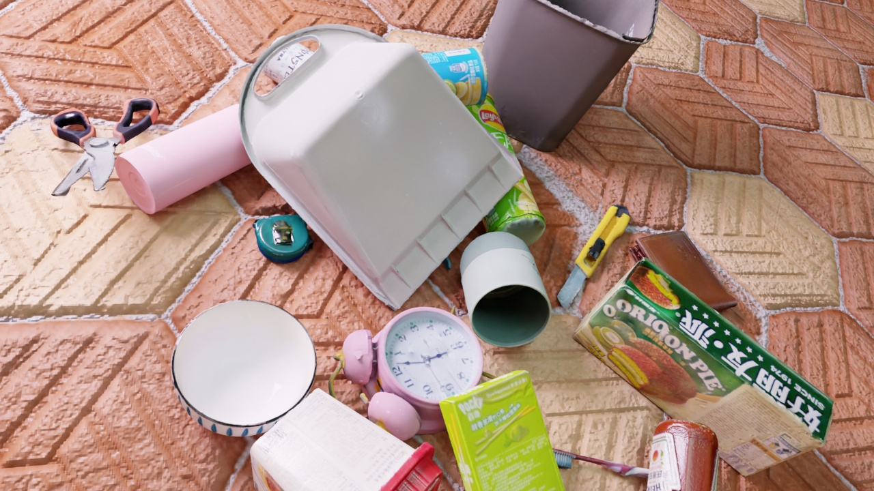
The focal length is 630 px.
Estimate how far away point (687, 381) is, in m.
0.637
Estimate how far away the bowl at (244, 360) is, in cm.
54.2
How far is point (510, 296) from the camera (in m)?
0.628
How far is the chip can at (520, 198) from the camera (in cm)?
78.5
